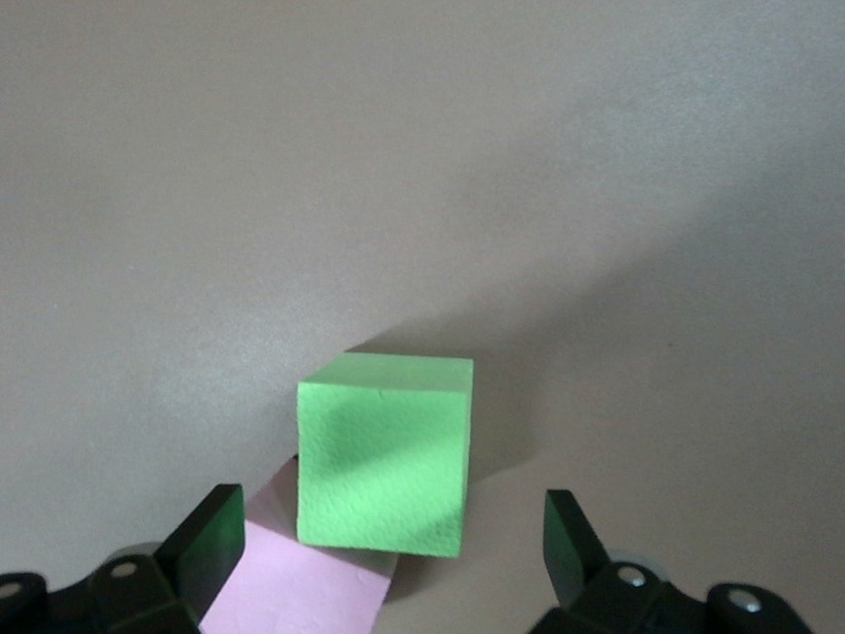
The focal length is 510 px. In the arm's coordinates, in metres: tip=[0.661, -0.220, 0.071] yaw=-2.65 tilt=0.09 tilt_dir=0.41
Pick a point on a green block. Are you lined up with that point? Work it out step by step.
Green block: pixel (387, 456)
Spot straight below the gripper: (401, 495)
Gap right in the picture ≈ -0.005 m
Gap up in the picture ≈ 0.015 m
Picture right, in the arm's axes = (cos(yaw), sin(yaw)) = (cos(-2.65), sin(-2.65)) = (-0.882, -0.472)
Picture up, in the arm's axes = (-sin(yaw), cos(yaw)) = (0.472, -0.882)
Move = gap right × picture right + gap up × picture up = -0.005 × (-0.882, -0.472) + 0.015 × (0.472, -0.882) = (0.011, -0.011) m
Target = tip + move = (0.661, -0.220) + (0.011, -0.011) = (0.672, -0.231) m
Length of the move = √(0.011² + (-0.011)²) = 0.016 m
Lined up (within 0.02 m)? 0.016 < 0.02, so yes
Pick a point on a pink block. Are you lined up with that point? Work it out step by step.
Pink block: pixel (310, 588)
Spot straight below the gripper: (401, 495)
Gap right in the picture ≈ -0.035 m
Gap up in the picture ≈ -0.036 m
Picture right, in the arm's axes = (cos(yaw), sin(yaw)) = (cos(-2.65), sin(-2.65)) = (-0.882, -0.472)
Picture up, in the arm's axes = (-sin(yaw), cos(yaw)) = (0.472, -0.882)
Move = gap right × picture right + gap up × picture up = -0.035 × (-0.882, -0.472) + (-0.036) × (0.472, -0.882) = (0.014, 0.048) m
Target = tip + move = (0.661, -0.220) + (0.014, 0.048) = (0.675, -0.172) m
Length of the move = √(0.014² + 0.048²) = 0.050 m
Lined up (within 0.02 m)? 0.050 ≥ 0.02, so no
